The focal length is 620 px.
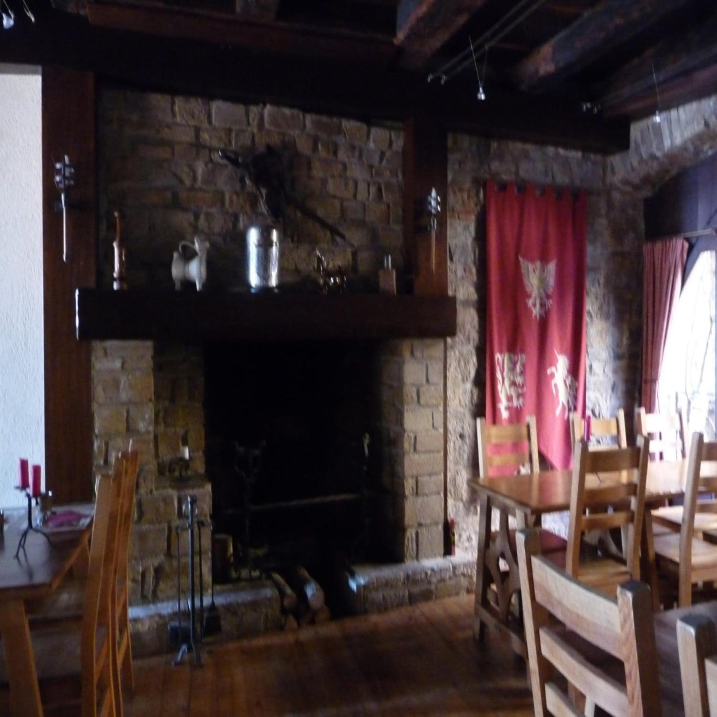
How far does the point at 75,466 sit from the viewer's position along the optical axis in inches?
106

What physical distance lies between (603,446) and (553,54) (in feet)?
7.27

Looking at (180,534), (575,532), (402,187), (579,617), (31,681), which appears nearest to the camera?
(579,617)

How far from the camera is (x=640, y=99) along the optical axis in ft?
11.4

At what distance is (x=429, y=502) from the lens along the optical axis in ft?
11.0

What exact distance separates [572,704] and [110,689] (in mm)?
1385

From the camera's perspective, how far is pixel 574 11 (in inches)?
108

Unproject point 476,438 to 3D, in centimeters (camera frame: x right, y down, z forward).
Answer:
(69, 47, 358)

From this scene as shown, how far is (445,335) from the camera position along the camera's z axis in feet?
10.6

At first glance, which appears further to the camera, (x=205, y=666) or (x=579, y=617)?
(x=205, y=666)

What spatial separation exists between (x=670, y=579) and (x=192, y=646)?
6.81 ft

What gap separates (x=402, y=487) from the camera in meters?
3.30

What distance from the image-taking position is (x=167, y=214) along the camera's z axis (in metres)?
2.94

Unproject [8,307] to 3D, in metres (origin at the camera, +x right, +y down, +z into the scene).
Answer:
(-1.71, -0.25, 3.01)

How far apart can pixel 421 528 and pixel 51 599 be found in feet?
6.09

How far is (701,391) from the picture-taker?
3775 millimetres

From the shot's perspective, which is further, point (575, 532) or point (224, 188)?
point (224, 188)

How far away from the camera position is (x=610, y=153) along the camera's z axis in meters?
3.89

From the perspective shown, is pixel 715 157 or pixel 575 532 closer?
pixel 575 532

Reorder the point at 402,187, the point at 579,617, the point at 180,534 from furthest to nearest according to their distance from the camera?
1. the point at 402,187
2. the point at 180,534
3. the point at 579,617

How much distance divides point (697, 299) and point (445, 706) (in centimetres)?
282

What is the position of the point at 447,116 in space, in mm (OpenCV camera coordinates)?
(483, -1311, 3330)

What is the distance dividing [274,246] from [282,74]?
85cm
